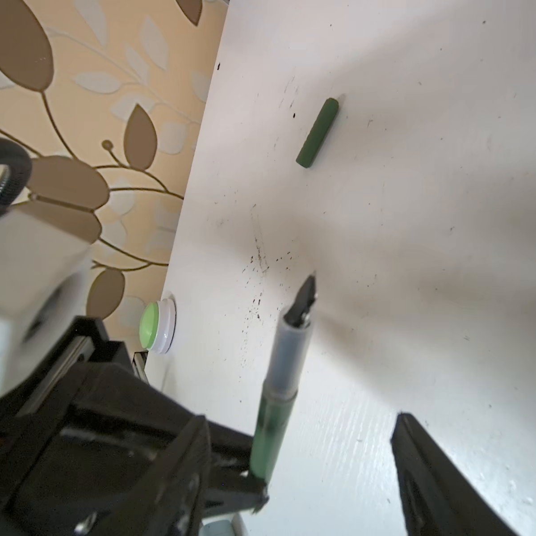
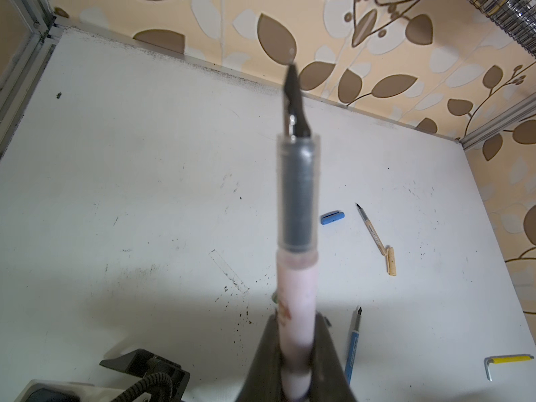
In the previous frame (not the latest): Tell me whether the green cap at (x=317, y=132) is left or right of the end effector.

Right.

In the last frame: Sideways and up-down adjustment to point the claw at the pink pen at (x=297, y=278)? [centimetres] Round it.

Right: 0 centimetres and up: 4 centimetres.

